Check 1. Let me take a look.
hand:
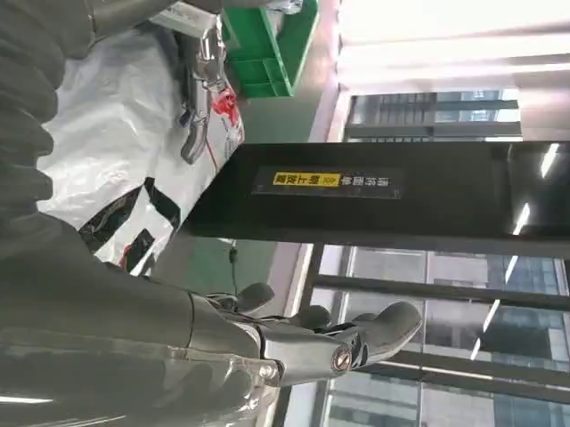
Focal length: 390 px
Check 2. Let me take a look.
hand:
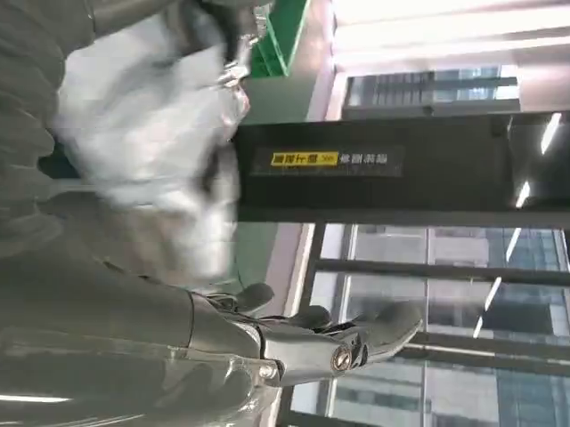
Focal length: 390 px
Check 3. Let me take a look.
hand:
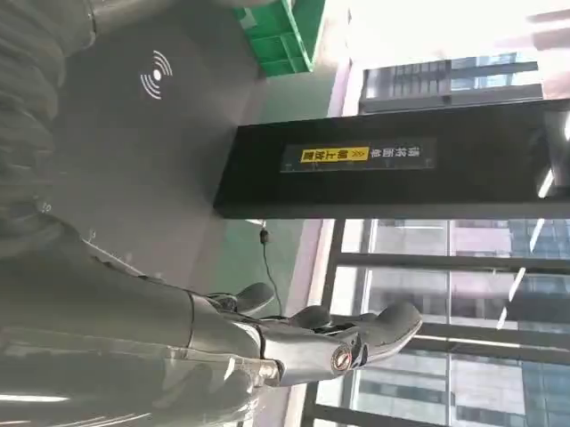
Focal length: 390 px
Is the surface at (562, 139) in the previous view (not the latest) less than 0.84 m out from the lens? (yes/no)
Yes
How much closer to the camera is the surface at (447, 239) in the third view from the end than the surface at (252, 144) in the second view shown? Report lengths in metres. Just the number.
0.131
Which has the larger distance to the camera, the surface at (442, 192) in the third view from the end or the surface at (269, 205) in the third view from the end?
surface at (269, 205) in the third view from the end
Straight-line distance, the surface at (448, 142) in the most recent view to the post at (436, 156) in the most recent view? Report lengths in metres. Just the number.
0.022
